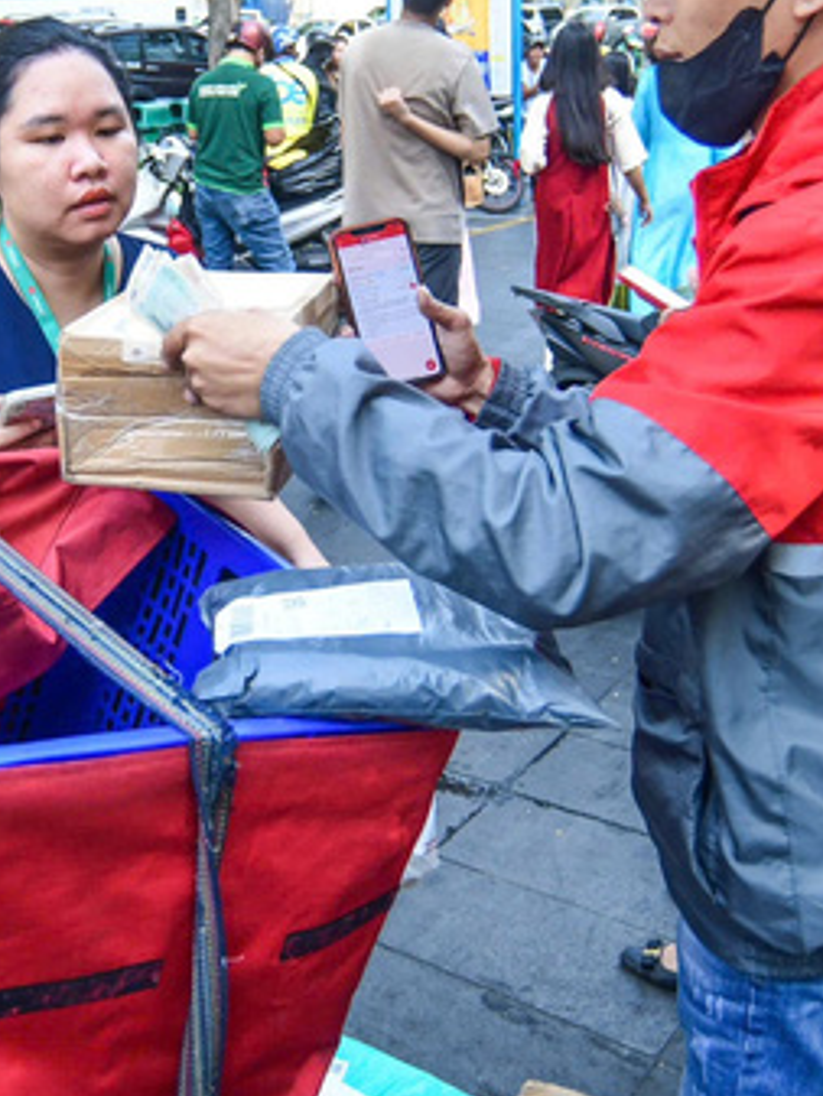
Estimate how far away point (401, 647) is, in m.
1.26
